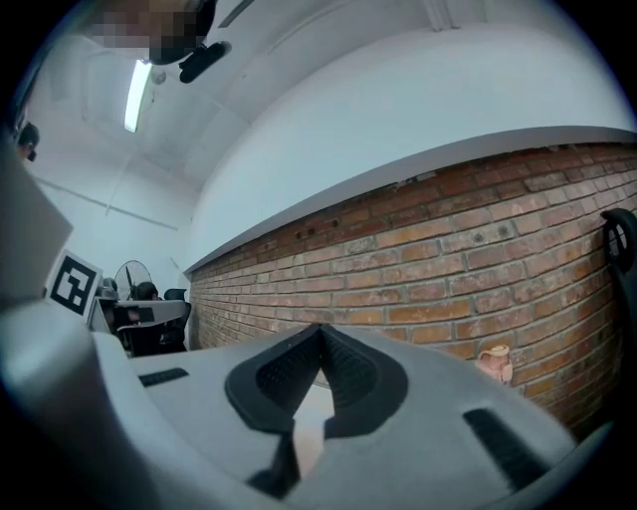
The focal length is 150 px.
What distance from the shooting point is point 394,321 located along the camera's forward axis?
380mm

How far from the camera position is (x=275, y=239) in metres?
0.787

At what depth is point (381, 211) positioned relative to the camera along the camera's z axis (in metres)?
0.484

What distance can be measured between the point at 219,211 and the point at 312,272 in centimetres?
108.7

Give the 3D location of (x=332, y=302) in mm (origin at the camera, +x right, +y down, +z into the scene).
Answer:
(45, 184, 510)

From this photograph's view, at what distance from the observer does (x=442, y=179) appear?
1.239 feet

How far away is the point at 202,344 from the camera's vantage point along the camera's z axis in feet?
3.878

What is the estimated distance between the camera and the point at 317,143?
0.561 metres

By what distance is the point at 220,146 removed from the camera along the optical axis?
173.8 cm

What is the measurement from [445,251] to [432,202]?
6.18 inches

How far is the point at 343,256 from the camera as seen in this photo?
530 millimetres

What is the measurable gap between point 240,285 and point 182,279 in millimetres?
1896

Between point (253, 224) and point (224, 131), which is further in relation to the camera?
point (224, 131)

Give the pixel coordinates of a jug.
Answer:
(495,364)

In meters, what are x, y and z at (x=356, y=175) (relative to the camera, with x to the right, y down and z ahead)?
(0.108, -0.220, 0.409)

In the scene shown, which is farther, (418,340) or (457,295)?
(418,340)

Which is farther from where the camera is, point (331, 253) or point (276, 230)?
point (276, 230)

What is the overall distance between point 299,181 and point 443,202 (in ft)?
1.673
